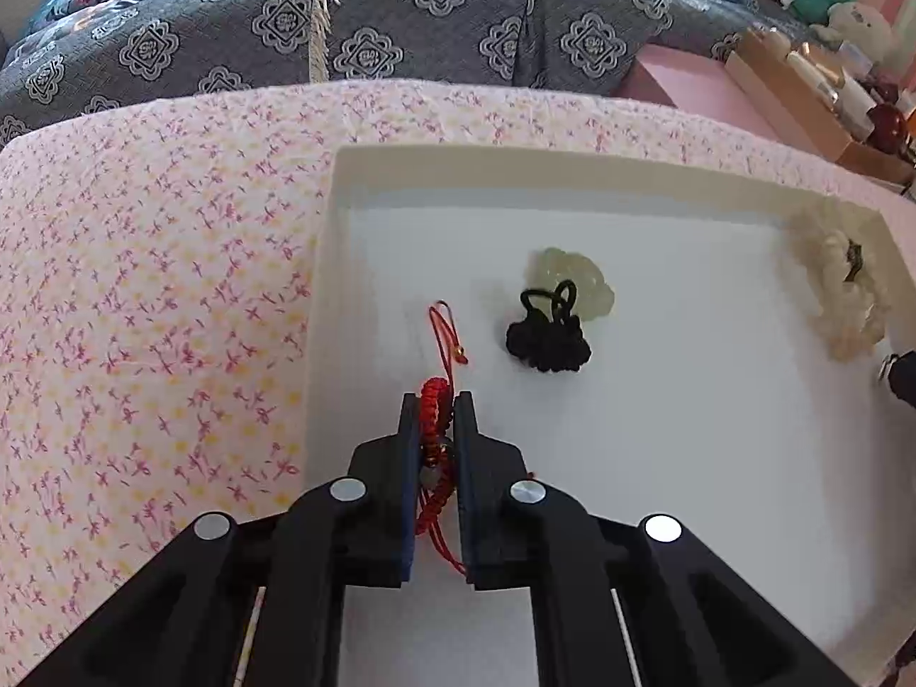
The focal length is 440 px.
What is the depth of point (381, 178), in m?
0.16
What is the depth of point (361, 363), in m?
0.14
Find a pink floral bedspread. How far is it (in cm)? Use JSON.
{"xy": [103, 383], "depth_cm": 13.2}
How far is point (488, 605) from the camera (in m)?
0.11
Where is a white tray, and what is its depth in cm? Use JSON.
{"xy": [710, 409], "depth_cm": 13.9}
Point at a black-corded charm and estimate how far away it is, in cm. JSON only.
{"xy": [551, 344], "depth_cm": 13.5}
